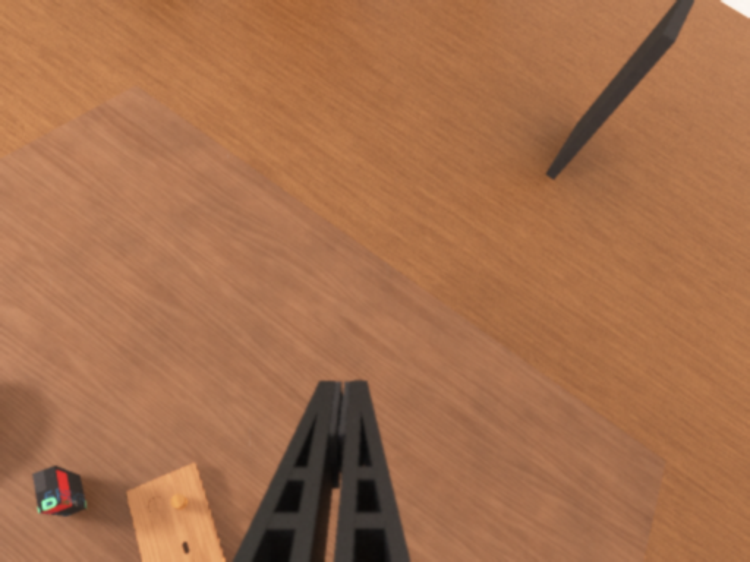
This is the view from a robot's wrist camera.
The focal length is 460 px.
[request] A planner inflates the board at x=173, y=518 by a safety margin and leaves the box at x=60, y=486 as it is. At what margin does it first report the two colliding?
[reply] approximately 3.4 centimetres
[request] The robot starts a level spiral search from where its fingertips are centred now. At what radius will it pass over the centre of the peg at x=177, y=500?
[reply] approximately 7.7 centimetres
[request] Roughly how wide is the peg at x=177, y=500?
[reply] approximately 1.1 centimetres
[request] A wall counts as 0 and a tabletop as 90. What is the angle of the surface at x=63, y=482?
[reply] approximately 1 degree
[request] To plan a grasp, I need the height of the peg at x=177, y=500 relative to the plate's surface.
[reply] approximately 2.8 centimetres
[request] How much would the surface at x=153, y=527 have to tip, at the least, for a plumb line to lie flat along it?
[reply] approximately 90 degrees
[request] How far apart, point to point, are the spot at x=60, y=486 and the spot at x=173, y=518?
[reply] approximately 9.7 centimetres
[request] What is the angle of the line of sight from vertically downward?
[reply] approximately 32 degrees
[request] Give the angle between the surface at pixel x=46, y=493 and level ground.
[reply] approximately 0 degrees
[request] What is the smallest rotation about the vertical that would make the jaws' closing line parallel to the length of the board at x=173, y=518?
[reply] approximately 64 degrees
